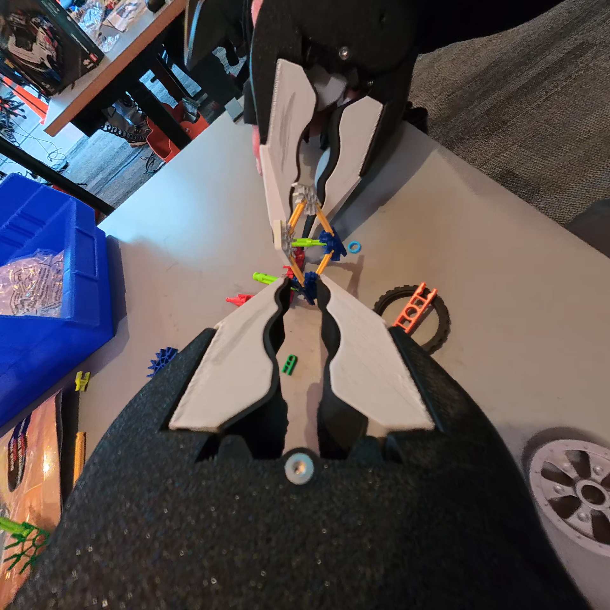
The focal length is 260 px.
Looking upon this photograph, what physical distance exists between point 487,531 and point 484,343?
0.119 meters

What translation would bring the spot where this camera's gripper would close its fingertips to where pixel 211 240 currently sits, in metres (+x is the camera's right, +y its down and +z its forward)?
(-0.098, -0.052, 0.116)

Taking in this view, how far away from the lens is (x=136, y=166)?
2.164 m

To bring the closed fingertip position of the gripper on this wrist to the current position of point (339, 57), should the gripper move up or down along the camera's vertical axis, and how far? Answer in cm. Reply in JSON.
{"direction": "up", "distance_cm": 11.9}

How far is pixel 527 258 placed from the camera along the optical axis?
0.145 meters

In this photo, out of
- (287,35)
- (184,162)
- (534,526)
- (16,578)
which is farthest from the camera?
(184,162)

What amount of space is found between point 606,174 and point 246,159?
3.591ft

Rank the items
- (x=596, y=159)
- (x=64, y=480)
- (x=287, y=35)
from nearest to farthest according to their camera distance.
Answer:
(x=287, y=35)
(x=64, y=480)
(x=596, y=159)

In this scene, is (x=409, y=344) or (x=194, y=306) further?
(x=194, y=306)

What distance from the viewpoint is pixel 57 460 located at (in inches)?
8.93

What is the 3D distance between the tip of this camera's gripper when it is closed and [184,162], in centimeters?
31.0

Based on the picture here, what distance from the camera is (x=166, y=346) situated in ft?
0.791

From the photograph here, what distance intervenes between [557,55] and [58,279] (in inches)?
65.11

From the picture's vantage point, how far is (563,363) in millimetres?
124

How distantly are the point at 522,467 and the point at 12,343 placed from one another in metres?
0.369

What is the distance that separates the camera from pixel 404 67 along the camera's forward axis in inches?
5.87

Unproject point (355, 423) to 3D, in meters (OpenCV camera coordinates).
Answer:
(0.013, 0.031, 0.067)

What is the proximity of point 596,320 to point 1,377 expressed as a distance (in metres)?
0.454

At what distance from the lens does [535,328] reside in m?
0.133

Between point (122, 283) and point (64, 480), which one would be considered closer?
point (64, 480)

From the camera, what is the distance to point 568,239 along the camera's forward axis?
0.140 meters

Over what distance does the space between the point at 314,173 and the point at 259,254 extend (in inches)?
3.63

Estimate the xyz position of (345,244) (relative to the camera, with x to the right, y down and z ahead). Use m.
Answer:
(0.031, -0.047, 0.198)

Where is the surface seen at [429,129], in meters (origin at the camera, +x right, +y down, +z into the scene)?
(0.523, -0.738, 1.074)

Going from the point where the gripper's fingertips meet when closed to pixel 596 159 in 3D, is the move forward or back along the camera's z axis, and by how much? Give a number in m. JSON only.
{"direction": "forward", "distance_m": 0.632}

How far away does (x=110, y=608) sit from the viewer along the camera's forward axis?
0.036 m

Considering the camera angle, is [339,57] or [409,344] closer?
[409,344]
